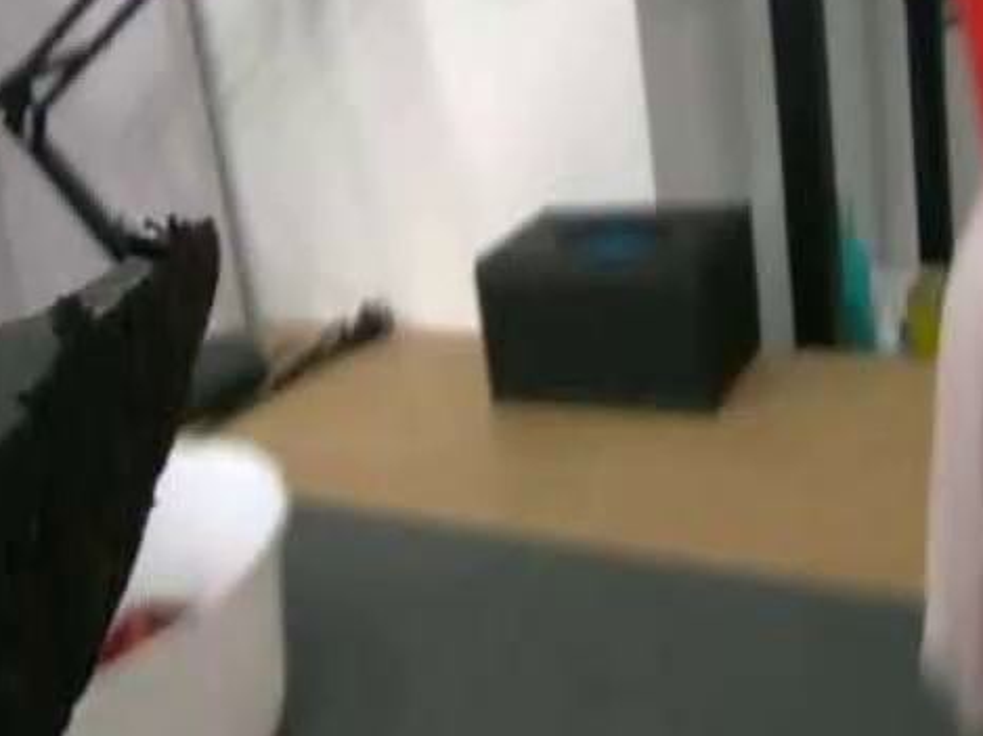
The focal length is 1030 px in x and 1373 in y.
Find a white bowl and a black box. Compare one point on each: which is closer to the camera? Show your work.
White bowl: at (175, 724), depth ≈ 46.7 cm
Black box: at (606, 305), depth ≈ 80.1 cm
Comparison: 46.7 < 80.1
Answer: white bowl
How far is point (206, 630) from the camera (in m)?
0.47
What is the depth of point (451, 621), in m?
0.63
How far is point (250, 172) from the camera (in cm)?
118.1
